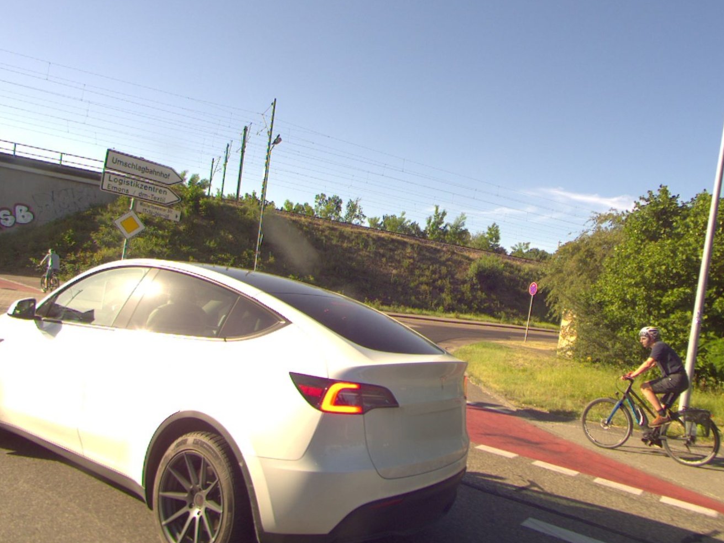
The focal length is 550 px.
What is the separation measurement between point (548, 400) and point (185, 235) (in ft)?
101

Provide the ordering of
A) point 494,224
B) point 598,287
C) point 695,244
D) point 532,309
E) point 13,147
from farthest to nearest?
point 494,224 > point 532,309 > point 13,147 > point 598,287 > point 695,244

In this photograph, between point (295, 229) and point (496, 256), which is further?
point (496, 256)

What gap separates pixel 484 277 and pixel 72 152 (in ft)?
129

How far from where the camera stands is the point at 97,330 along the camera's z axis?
4.18 metres

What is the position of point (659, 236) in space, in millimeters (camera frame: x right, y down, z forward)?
(8740, -1012, 15445)

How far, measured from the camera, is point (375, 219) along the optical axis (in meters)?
60.2

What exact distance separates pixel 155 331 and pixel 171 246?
33927mm

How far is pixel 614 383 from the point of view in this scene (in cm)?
1296

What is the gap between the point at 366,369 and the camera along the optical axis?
2.74m

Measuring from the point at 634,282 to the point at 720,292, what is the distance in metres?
2.00

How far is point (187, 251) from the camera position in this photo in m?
35.5

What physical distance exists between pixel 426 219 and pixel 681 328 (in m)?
50.3

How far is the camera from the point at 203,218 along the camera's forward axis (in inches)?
1559

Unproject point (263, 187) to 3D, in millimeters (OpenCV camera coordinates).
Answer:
(-7585, -6240, 44119)

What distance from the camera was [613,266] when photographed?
16.0 meters

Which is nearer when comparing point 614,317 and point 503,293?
point 614,317

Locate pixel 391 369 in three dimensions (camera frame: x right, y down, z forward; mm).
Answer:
(154, 475, 2727)

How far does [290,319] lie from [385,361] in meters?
0.61

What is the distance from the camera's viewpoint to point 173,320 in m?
3.52

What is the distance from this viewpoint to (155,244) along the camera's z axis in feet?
115

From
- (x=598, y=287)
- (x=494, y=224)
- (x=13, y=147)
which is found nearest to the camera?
(x=598, y=287)

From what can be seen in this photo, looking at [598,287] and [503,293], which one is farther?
[503,293]
